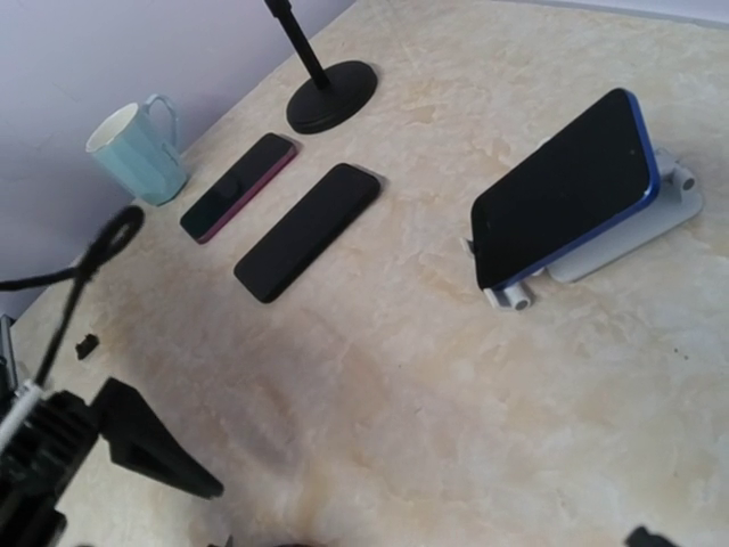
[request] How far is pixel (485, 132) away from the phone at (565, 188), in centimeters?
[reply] 18.5
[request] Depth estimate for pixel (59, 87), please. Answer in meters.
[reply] 0.678
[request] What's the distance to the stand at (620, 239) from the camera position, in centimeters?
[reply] 35.4
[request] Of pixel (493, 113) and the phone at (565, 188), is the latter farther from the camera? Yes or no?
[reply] No
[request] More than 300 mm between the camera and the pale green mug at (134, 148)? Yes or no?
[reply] Yes
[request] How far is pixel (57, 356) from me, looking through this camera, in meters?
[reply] 0.608
